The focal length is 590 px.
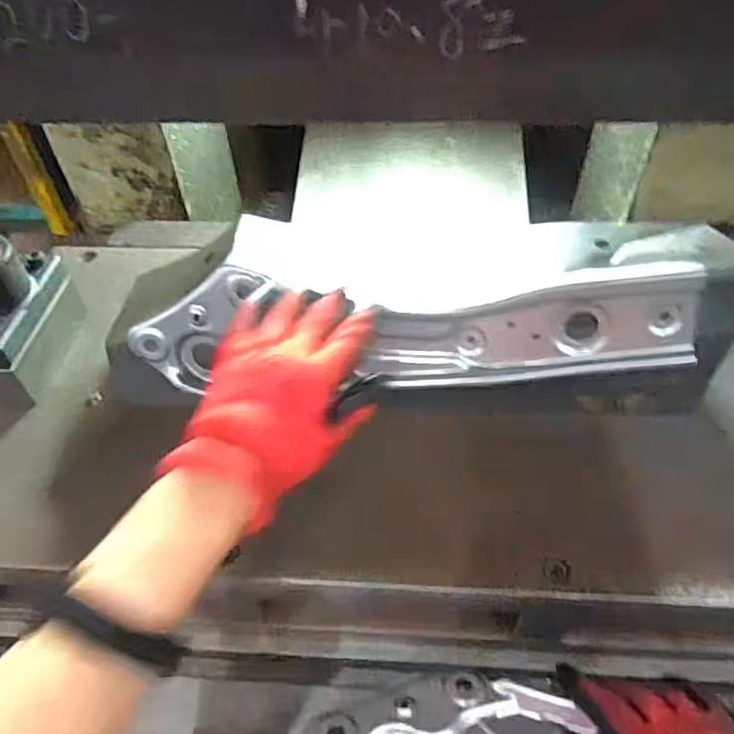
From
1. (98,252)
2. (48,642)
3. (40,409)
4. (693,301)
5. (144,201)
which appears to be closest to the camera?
(48,642)

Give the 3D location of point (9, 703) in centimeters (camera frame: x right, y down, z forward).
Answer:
(-14.9, 14.0, 24.6)

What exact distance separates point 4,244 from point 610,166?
0.861 metres

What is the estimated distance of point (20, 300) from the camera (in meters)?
0.524

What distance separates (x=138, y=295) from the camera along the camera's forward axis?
1.785ft

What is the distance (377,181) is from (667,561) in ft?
2.677

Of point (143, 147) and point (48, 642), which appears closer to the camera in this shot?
point (48, 642)

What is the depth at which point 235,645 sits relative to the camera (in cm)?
49.1

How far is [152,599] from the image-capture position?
11.08 inches

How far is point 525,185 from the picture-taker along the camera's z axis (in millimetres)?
1140

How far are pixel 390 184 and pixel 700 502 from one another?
0.777 meters

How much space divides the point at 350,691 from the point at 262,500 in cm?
27.8

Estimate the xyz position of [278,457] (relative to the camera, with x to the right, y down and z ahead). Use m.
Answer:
(-0.048, 0.049, 0.319)

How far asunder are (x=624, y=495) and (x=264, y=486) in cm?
31.6

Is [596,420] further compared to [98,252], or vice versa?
[98,252]

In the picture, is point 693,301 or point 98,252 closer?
point 693,301

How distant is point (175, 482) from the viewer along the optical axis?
0.305m

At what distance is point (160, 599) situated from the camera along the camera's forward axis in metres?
0.284

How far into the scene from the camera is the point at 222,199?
1095mm

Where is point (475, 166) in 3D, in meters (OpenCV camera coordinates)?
(0.212, -0.391, 1.152)

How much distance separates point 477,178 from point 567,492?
2.545 ft

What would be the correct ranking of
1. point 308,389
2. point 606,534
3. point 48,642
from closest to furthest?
point 48,642 → point 308,389 → point 606,534

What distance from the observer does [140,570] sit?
11.10 inches
